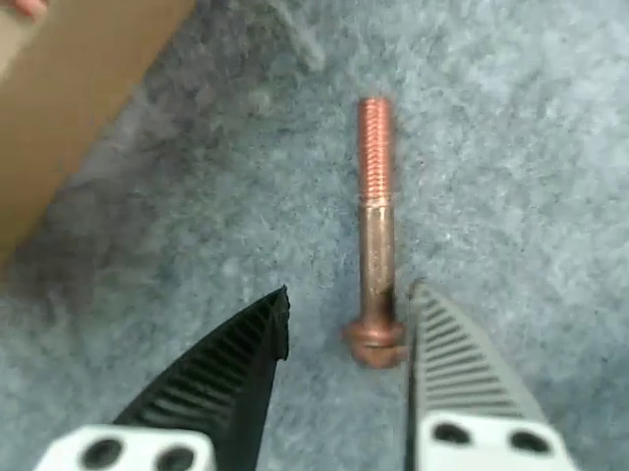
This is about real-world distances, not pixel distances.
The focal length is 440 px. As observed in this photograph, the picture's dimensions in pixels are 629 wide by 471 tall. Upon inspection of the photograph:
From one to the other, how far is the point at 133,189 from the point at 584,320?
142 millimetres

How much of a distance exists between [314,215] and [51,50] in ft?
0.248

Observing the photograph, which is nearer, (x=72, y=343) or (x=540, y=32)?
(x=540, y=32)

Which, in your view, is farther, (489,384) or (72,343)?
(72,343)

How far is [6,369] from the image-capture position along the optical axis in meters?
0.154

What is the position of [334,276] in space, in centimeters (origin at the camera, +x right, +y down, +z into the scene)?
(0.6, 1.3, 13.6)

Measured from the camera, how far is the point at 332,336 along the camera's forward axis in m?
0.140

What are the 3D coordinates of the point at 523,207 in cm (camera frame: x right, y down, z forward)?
(6.0, -0.8, 12.7)

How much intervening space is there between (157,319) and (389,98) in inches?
3.93

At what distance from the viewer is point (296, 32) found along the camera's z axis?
0.407 feet

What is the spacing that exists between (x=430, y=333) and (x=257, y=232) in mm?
60

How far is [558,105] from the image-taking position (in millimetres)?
121

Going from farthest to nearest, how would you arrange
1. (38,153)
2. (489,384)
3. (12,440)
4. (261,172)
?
1. (12,440)
2. (261,172)
3. (38,153)
4. (489,384)

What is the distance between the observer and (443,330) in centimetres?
10.3

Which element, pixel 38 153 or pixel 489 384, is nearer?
pixel 489 384

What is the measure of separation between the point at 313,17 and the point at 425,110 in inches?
1.59

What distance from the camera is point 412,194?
12.9cm

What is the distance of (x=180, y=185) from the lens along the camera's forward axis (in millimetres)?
136

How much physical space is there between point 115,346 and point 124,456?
86 mm

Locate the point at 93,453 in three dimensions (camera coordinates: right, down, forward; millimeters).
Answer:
(-36, 36, 72)

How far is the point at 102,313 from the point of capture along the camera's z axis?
146mm

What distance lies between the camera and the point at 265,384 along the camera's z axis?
108 millimetres

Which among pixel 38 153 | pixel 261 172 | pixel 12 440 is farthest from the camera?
pixel 12 440
